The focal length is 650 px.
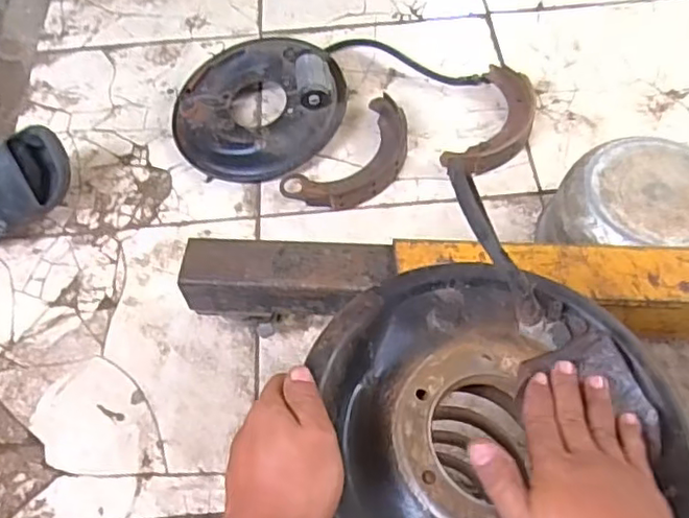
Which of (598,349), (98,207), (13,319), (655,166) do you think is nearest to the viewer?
(598,349)

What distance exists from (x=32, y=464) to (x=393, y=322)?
525 mm

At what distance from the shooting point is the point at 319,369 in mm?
448

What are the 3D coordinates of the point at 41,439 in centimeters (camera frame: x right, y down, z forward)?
(-36.2, 21.5, 77.6)

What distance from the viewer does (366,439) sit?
1.454 feet

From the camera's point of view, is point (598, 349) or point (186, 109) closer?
point (598, 349)

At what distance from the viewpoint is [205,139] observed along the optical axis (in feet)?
3.195

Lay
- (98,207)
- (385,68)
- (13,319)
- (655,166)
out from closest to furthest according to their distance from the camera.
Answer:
1. (655,166)
2. (13,319)
3. (98,207)
4. (385,68)

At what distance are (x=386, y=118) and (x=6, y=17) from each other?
742 millimetres

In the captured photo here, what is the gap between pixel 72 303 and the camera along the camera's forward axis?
87.4 centimetres

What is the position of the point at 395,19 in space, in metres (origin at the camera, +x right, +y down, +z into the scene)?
(0.088, -0.417, 1.130)

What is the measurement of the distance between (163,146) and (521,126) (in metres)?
0.540

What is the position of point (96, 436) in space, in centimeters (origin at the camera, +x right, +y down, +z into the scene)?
(-29.4, 21.0, 77.1)

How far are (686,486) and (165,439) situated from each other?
55.6 cm

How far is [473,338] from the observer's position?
0.481 m

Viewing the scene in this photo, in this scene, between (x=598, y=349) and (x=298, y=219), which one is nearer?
(x=598, y=349)

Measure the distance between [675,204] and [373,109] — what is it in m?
0.454

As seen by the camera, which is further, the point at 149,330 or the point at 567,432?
the point at 149,330

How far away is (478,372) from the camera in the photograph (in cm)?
46.6

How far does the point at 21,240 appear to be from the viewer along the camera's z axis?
0.930 metres

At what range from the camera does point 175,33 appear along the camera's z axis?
1.140m

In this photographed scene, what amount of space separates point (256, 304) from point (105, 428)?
0.253 meters

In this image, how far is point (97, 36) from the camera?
1146 mm
